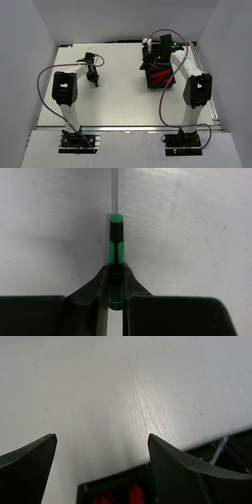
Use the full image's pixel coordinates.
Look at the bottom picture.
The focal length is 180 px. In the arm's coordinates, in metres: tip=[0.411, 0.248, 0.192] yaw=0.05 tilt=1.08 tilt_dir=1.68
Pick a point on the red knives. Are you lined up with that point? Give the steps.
Red knives: pixel (134, 502)
Where the gripper would land if lowered vertically: (116, 446)
Error right in the image: about 0.030 m
Error up in the image: about -0.086 m
Image right, in the arm's axes = (cos(yaw), sin(yaw)) = (cos(0.05), sin(0.05)) = (0.999, 0.050)
Image up, in the arm's axes = (-sin(yaw), cos(yaw)) = (-0.050, 0.999)
Move = error right * image right + error up * image up = 0.030 * (0.999, 0.050) + (-0.086) * (-0.050, 0.999) = (0.034, -0.084) m
Goal = tip + move = (0.411, 0.248) + (0.034, -0.084) = (0.445, 0.164) m
Length of the move = sqrt(0.034^2 + (-0.084)^2) = 0.091 m
Lined up (within 0.02 m)? 0.091 >= 0.02, so no
